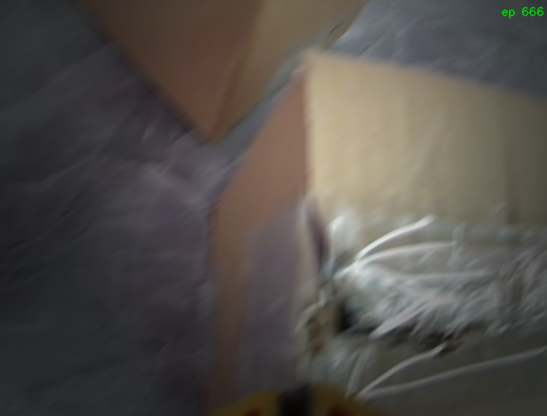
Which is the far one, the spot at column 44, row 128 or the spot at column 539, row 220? For the spot at column 44, row 128 versus the spot at column 539, row 220, the deeper object is the spot at column 44, row 128.
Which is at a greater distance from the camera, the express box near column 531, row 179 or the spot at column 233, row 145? Measured from the camera, the farther of the express box near column 531, row 179 and the spot at column 233, row 145 is the spot at column 233, row 145.
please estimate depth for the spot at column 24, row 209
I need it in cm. The distance between the lens and the spot at column 24, row 209 is 22.9 centimeters.
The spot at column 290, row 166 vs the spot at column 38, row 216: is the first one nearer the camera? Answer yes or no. yes
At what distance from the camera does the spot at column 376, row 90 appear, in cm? The scene depth at the spot at column 376, row 90 is 12.6 centimeters.
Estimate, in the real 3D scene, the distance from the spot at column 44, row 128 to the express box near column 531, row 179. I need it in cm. From the spot at column 44, row 128 to the express box near column 531, row 179 it is 24.2 centimeters.
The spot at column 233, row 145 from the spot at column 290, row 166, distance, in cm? The segment joining the spot at column 233, row 145 and the spot at column 290, row 166 has a length of 14.6 centimeters.
